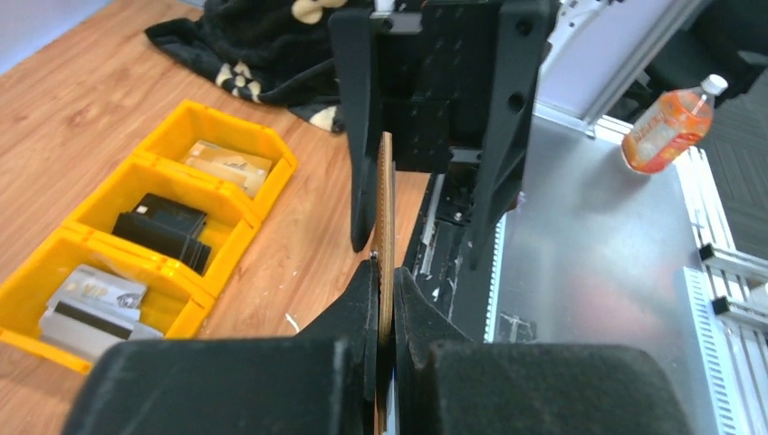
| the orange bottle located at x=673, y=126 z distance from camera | 70.5 cm. |
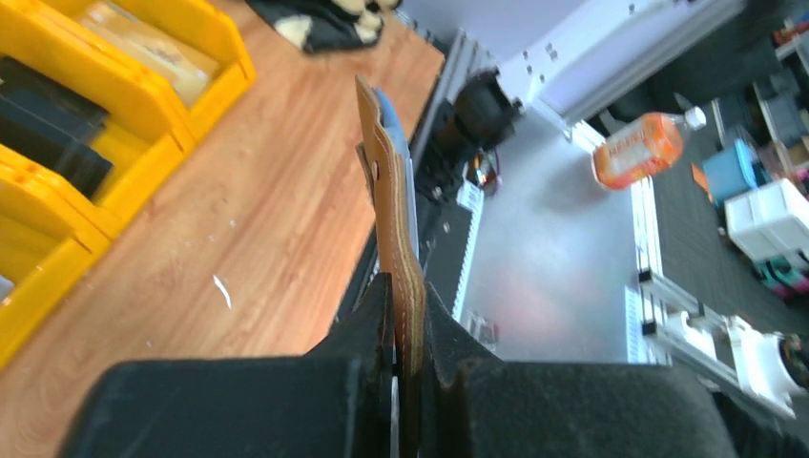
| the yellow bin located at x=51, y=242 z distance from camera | 32.8 cm. |
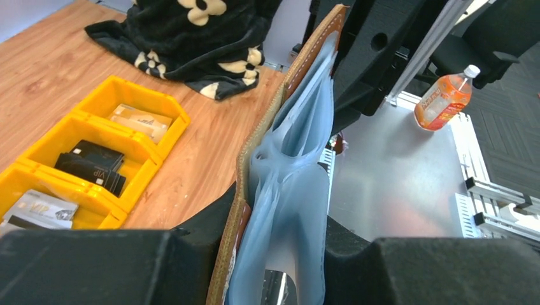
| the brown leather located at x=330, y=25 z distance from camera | 10.3 cm. |
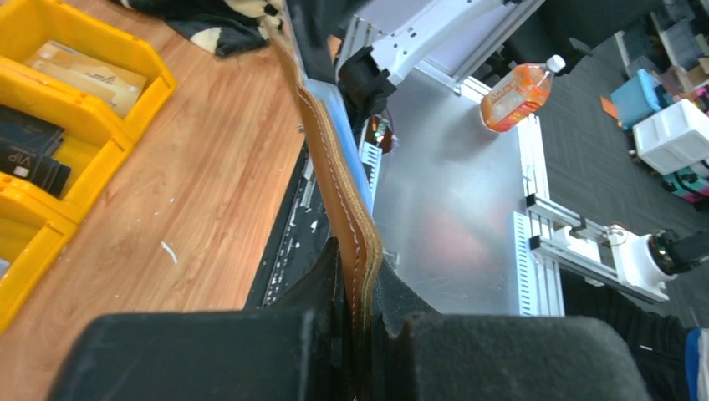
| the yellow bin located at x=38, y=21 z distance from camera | 45.0 cm. |
